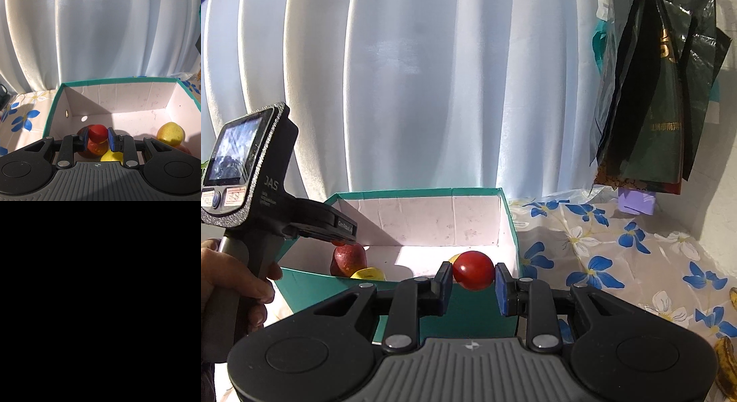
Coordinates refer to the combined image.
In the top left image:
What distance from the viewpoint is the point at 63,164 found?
59mm

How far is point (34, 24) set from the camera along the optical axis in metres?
0.236

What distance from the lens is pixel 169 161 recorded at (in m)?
0.057

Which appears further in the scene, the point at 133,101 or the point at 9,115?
the point at 9,115

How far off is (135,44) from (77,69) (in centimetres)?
22.2

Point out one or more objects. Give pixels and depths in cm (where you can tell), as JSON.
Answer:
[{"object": "yellow fruit", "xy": [111, 156], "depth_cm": 16.7}, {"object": "yellow pear", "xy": [170, 133], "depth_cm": 19.1}, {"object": "reddish fruit", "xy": [184, 149]}, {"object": "small red tomato", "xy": [98, 133], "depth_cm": 12.9}, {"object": "teal box", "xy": [113, 81], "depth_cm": 24.4}, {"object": "large red apple", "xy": [96, 149], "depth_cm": 17.9}]

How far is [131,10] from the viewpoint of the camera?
273 millimetres

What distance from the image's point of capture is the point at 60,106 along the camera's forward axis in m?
0.223

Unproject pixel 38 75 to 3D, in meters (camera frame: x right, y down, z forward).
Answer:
(-0.209, -0.085, 0.344)

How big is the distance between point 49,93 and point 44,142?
1.122ft

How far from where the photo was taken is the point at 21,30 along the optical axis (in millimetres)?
226

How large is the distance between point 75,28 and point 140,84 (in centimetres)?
23.1

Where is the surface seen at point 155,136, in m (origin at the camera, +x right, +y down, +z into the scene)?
(0.133, 0.087, 0.248)

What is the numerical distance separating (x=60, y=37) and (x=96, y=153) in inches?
11.81

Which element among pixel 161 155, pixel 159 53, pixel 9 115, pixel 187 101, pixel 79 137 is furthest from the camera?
pixel 159 53

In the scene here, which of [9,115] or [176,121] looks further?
[9,115]

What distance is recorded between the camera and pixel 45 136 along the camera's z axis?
0.469 ft

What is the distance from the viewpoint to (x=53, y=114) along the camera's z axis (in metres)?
0.185
